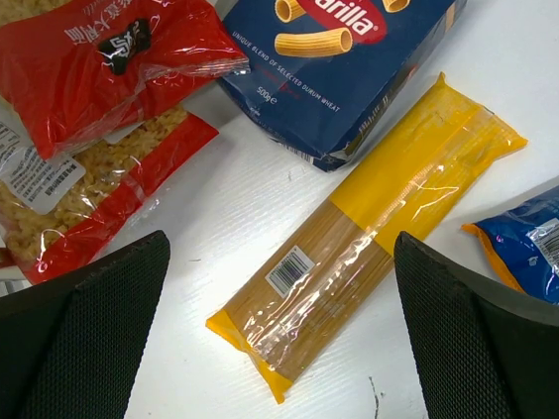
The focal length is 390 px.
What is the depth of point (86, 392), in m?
0.091
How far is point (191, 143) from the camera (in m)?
0.315
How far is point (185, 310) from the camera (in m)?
0.354
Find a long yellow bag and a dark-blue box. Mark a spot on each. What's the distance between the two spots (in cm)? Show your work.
Long yellow bag: pixel (297, 301), depth: about 31.1 cm
Dark-blue box: pixel (317, 88), depth: about 29.5 cm
Difference across the image: about 16.7 cm
Depth difference = 31.1 - 29.5 = 1.6 cm
Distance = sqrt(difference across the image^2 + depth difference^2) = sqrt(16.7^2 + 1.6^2) = 16.8 cm
